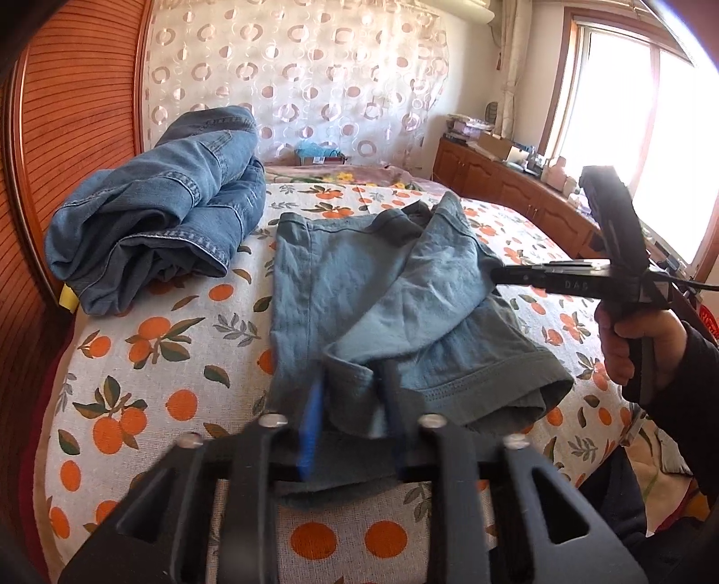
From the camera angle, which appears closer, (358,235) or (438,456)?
(438,456)

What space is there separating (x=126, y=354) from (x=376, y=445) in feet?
0.562

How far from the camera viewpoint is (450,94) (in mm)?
1653

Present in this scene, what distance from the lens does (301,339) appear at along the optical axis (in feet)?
0.570

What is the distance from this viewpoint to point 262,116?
4.960 ft

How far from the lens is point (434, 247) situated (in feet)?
0.734

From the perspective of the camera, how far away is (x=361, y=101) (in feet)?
5.270

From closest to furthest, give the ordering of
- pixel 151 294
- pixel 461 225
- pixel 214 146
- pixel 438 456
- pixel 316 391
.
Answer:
1. pixel 438 456
2. pixel 316 391
3. pixel 151 294
4. pixel 214 146
5. pixel 461 225

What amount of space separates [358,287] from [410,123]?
82.99 inches

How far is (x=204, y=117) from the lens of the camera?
274 millimetres

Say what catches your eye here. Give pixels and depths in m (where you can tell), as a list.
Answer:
- light blue pants (405,291): 0.174 m
- wooden headboard (81,112)
- orange-print bedspread (148,360): 0.144 m

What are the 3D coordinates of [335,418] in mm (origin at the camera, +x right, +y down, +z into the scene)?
(-7, 49, 111)

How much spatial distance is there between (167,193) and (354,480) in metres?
0.205

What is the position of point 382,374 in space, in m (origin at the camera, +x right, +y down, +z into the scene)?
(0.012, 0.029, 0.110)

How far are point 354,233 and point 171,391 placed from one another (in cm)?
21.9

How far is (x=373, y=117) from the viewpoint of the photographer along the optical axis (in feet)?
5.588

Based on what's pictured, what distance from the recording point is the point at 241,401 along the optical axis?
141 millimetres

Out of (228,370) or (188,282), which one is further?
(188,282)
